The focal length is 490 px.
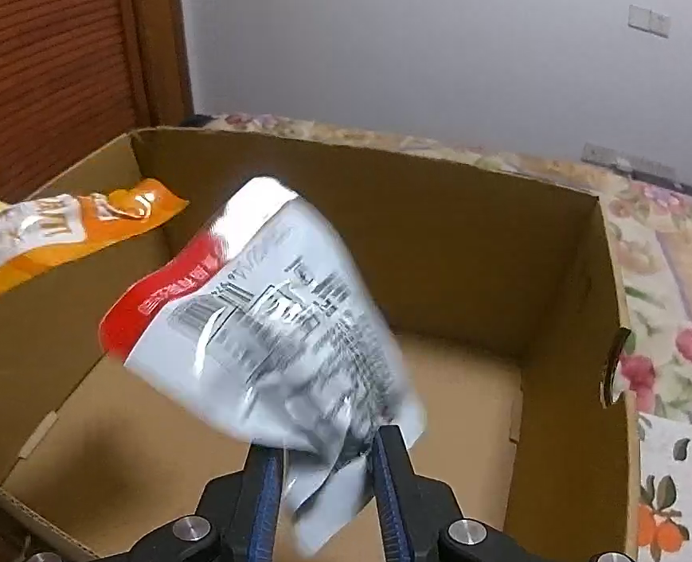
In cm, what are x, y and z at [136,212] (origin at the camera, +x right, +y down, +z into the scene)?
(-6.7, -2.2, 14.6)

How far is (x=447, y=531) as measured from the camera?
0.075 m

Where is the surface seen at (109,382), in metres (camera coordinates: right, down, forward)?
(-0.153, 0.065, 0.287)

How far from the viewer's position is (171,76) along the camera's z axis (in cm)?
191.1

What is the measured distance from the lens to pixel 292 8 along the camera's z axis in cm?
180.9

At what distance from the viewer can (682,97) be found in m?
1.503

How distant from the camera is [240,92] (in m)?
2.123

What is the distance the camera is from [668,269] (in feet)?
2.799

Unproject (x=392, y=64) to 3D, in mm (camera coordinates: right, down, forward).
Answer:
(195, -880, 1848)

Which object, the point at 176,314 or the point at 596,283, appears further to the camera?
the point at 596,283

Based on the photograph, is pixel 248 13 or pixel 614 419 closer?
pixel 614 419

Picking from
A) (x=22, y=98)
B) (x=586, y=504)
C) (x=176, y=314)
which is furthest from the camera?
(x=22, y=98)

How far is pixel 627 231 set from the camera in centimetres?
96.9

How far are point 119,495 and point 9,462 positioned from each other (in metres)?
0.080

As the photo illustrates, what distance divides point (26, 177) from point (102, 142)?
9.55 inches

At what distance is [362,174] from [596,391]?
0.174 meters

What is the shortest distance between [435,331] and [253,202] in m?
0.219

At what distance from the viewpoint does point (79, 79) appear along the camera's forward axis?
3.021ft

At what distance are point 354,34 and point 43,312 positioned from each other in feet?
6.157

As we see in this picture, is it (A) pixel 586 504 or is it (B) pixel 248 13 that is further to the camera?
(B) pixel 248 13

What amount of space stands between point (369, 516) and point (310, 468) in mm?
142

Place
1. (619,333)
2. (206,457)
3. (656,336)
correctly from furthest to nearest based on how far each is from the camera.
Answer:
(656,336), (206,457), (619,333)

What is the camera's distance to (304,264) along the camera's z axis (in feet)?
0.393
